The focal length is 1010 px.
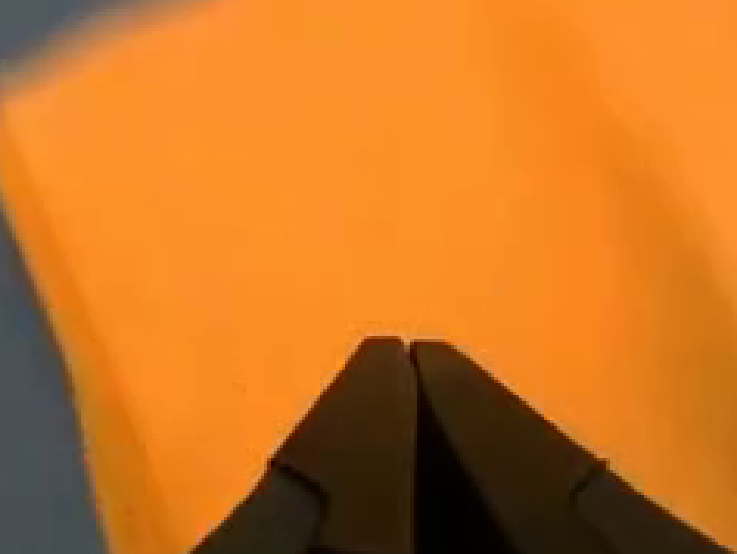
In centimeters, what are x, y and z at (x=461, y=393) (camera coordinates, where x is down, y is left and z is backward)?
(1.0, -0.8, -9.1)

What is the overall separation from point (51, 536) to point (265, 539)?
11.4cm

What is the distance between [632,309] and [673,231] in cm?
1.6

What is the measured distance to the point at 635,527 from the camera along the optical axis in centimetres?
6.8

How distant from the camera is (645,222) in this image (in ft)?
0.559

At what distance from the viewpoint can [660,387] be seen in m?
0.156

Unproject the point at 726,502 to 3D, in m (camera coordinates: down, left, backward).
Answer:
(0.031, -0.049, -0.146)

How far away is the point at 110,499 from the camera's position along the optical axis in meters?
0.164

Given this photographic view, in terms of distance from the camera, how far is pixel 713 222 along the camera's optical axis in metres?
0.168

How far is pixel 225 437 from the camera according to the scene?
0.541 feet

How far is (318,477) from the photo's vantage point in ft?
0.241

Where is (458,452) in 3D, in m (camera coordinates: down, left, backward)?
(0.013, -0.007, -0.079)

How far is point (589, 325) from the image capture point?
0.536 ft

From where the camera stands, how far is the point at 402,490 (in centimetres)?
7.3
